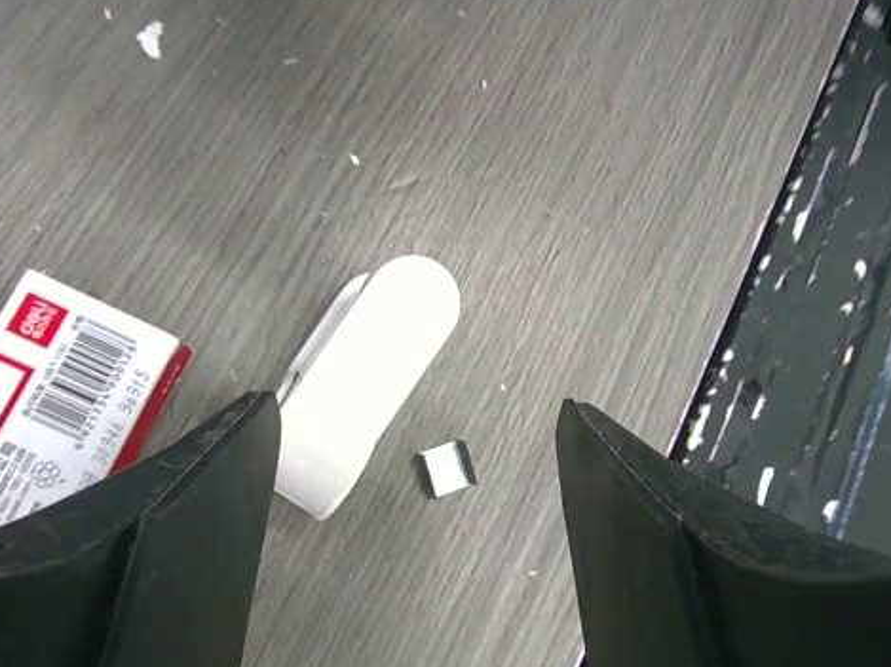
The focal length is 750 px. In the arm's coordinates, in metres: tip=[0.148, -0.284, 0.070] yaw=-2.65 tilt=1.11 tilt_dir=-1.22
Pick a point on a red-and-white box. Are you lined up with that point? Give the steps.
Red-and-white box: pixel (56, 403)
Going straight down, the gripper lands at: (393, 418)
Gap right in the image: about -0.073 m
Gap up in the image: about 0.003 m
Image right, in the arm's axes = (cos(yaw), sin(yaw)) = (cos(-2.65), sin(-2.65)) = (-0.882, -0.472)
Image up, in the arm's axes = (-sin(yaw), cos(yaw)) = (0.472, -0.882)
Move = gap right * image right + gap up * image up = -0.073 * (-0.882, -0.472) + 0.003 * (0.472, -0.882) = (0.066, 0.032) m
Target = tip + move = (0.148, -0.284) + (0.066, 0.032) = (0.214, -0.252) m
Length of the move = sqrt(0.066^2 + 0.032^2) = 0.073 m
Lined up (within 0.02 m)? 0.073 >= 0.02, so no
